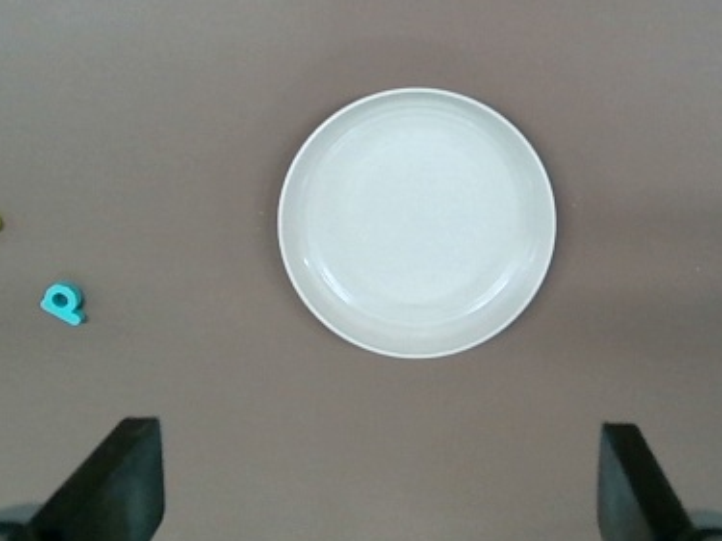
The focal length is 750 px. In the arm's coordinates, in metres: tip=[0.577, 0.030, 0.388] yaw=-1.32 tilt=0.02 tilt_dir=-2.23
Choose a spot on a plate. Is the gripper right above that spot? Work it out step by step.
Plate: pixel (416, 214)
Where the gripper would land: (409, 180)
Offset right in the picture ≈ 0.005 m
Offset up in the picture ≈ -0.026 m
Picture right, in the arm's axes = (cos(yaw), sin(yaw)) = (cos(-1.32), sin(-1.32)) = (0.248, -0.969)
Picture up, in the arm's axes = (-sin(yaw), cos(yaw)) = (0.969, 0.248)
Move = offset right × picture right + offset up × picture up = 0.005 × (0.248, -0.969) + (-0.026) × (0.969, 0.248) = (-0.024, -0.011) m
Target = tip + move = (0.577, 0.030) + (-0.024, -0.011) = (0.553, 0.019) m
Distance to move = √((-0.024)² + (-0.011)²) = 0.026 m
Lined up (within 0.02 m)? 0.026 ≥ 0.02, so no
